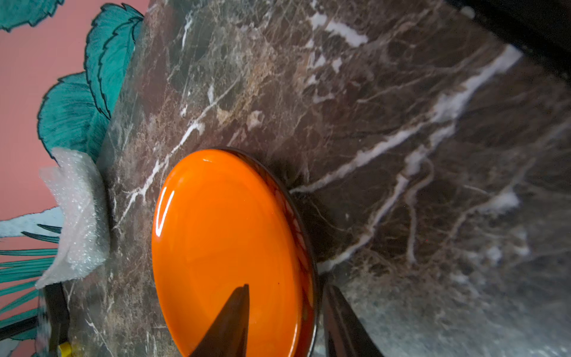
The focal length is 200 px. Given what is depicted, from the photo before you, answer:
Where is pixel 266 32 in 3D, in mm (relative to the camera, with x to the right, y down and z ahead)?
(-11, -97, 138)

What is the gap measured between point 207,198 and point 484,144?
0.524 ft

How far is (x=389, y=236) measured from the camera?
99 millimetres

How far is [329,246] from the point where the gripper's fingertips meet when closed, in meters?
0.04

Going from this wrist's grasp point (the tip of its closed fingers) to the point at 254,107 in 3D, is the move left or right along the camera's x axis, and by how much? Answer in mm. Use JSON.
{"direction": "left", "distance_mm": 21}

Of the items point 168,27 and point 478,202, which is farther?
point 168,27

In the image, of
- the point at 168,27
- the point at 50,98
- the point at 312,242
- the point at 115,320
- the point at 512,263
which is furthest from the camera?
the point at 115,320

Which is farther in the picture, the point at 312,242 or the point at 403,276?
the point at 312,242

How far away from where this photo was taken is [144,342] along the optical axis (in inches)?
9.99

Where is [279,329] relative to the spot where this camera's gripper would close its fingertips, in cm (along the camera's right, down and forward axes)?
(-0.2, 2.9, 2.1)

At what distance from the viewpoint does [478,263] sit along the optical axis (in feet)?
0.27

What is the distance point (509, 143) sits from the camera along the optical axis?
76mm

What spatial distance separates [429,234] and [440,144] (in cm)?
3.7

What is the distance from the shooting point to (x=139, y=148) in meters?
0.25

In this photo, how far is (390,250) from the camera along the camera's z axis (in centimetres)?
9.9

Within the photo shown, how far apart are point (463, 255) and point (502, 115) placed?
0.05 m

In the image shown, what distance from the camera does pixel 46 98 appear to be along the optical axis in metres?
0.28

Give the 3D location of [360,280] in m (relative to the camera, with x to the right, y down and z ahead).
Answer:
(0.042, 0.048, 0.107)

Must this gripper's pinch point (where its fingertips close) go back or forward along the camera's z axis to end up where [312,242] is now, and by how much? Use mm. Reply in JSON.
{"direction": "forward", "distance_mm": 27}

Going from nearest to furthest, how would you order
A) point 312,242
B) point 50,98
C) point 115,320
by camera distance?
point 312,242, point 50,98, point 115,320

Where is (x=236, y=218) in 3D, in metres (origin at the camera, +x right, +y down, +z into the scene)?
(-0.033, 0.023, 0.142)

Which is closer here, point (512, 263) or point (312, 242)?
point (512, 263)

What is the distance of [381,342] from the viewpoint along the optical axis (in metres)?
0.10

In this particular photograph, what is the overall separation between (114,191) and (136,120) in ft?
0.39

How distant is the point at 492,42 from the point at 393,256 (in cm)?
9.1

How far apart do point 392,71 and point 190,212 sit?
0.16m

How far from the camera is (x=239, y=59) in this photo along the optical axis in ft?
0.50
